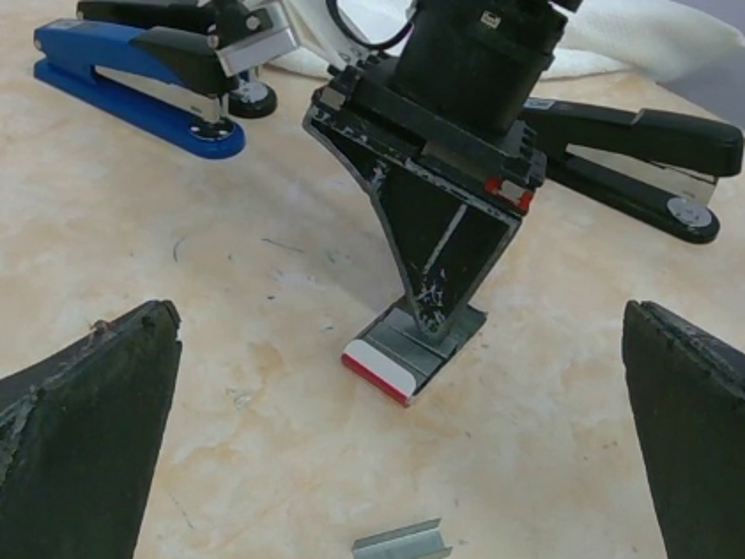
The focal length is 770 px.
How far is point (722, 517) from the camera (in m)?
0.104
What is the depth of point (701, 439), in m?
0.111
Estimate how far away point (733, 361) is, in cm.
10.8
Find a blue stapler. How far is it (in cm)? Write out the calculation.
Pixel: (128, 53)
Endpoints: (75, 19), (269, 114)
Span in pixels = sqrt((269 - 75)^2 + (114 - 19)^2) = 216 px
True span ≈ 13.3 cm
Distance from the camera = focal length * true span / span in pixels = 770 * 13.3 / 216 = 47.4 cm
